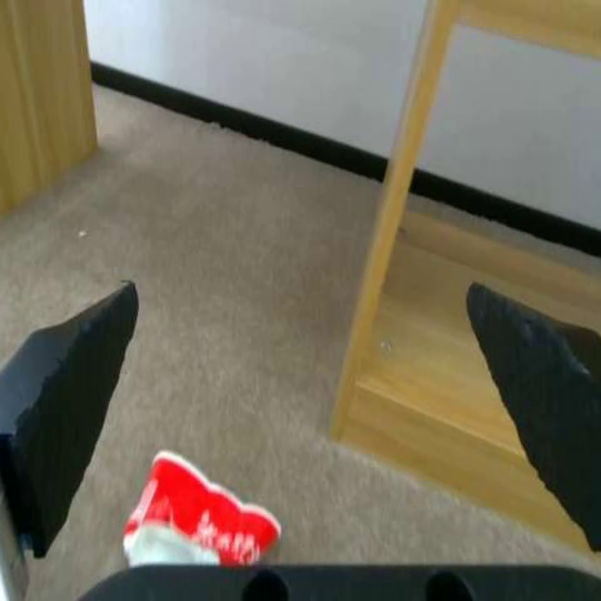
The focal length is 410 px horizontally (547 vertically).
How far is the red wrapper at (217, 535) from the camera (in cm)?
42.6
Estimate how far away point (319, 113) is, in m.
1.02
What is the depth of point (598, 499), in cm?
7.9
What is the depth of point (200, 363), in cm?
60.2
